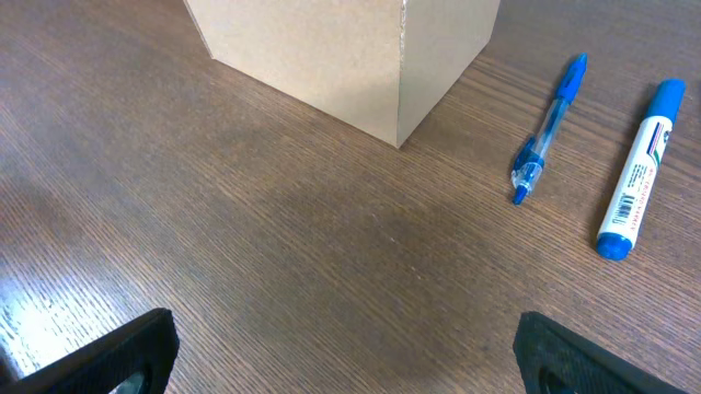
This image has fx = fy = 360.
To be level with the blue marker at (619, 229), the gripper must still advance 8.5 cm.
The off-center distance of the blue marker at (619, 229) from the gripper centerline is 13.8 cm to the right.
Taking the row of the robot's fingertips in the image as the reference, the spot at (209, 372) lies below it.
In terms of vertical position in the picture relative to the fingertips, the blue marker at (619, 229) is further up.
